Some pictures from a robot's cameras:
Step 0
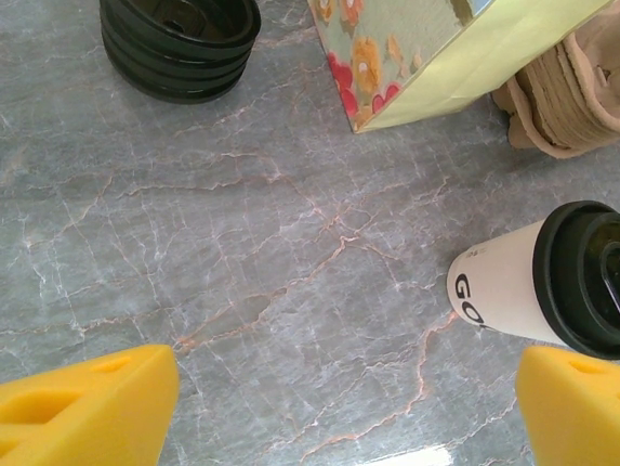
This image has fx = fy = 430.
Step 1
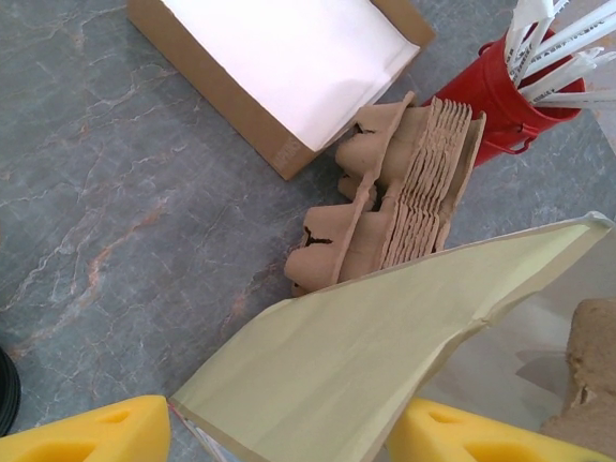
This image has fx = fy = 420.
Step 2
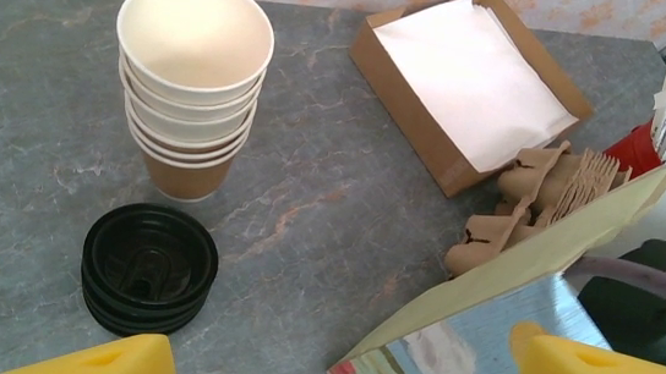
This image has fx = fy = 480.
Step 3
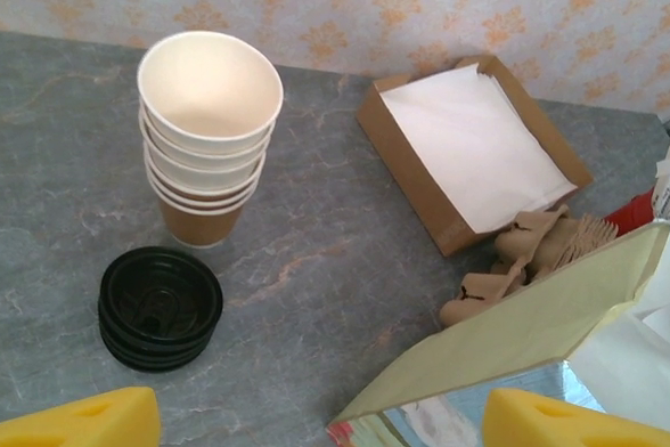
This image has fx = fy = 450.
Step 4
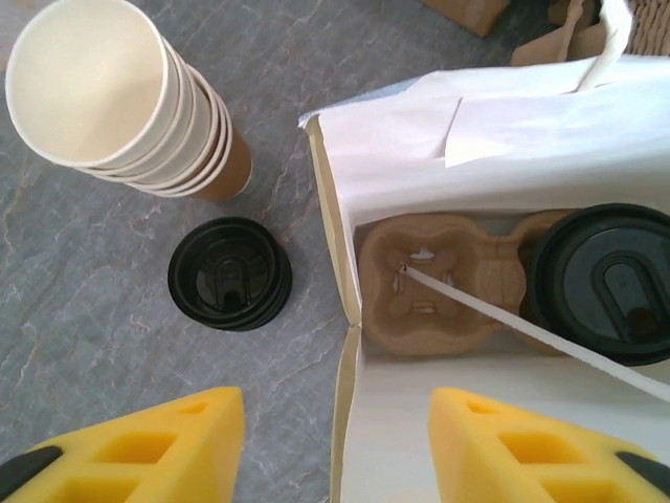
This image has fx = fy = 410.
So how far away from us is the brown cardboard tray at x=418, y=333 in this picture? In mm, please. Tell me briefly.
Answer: 315 millimetres.
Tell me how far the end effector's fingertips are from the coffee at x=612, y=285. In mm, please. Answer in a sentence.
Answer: It measures 194 millimetres.
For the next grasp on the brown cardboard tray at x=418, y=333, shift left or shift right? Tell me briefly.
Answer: Right, no doubt.
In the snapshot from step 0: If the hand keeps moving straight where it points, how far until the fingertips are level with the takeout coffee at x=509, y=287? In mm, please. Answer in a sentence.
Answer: The takeout coffee at x=509, y=287 is 143 millimetres ahead.
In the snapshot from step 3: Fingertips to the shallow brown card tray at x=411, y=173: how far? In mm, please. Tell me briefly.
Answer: My estimate: 423 millimetres.
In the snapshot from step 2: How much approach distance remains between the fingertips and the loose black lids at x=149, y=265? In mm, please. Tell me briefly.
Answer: Close to 210 millimetres.
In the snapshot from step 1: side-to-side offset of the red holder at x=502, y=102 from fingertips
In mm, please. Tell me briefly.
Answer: Should be 190 millimetres to the right.
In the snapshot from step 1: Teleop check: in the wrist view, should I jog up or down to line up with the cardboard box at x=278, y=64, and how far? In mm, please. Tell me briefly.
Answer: Just 64 millimetres up.
